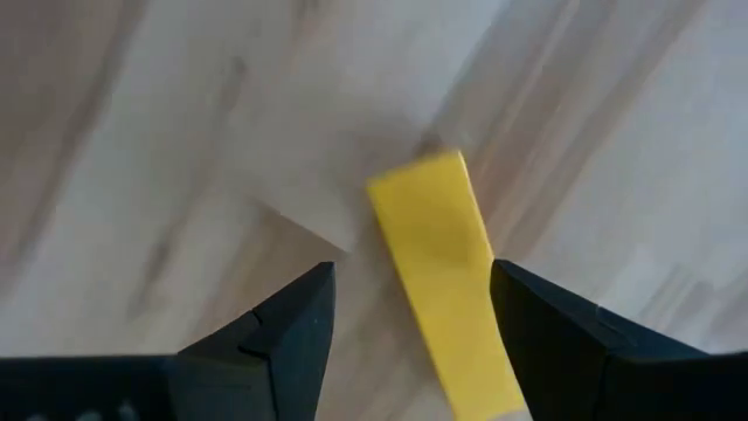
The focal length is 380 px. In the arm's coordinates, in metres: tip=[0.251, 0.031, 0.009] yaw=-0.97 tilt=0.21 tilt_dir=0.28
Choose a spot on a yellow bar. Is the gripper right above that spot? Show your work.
Yellow bar: pixel (442, 273)
Going straight down, the gripper lands at: (413, 269)
Error right in the image ~ 0.009 m
Error up in the image ~ -0.001 m
Image right, in the arm's axes = (cos(yaw), sin(yaw)) = (cos(-0.97), sin(-0.97)) = (0.565, -0.825)
Image up, in the arm's axes = (-sin(yaw), cos(yaw)) = (0.825, 0.565)
Move = error right * image right + error up * image up = 0.009 * (0.565, -0.825) + (-0.001) * (0.825, 0.565) = (0.004, -0.008) m
New position = tip + move = (0.251, 0.031) + (0.004, -0.008) = (0.255, 0.023) m
Length of the move = sqrt(0.004**2 + (-0.008)**2) = 0.009 m
Lined up (within 0.02 m)? 0.009 < 0.02, so yes
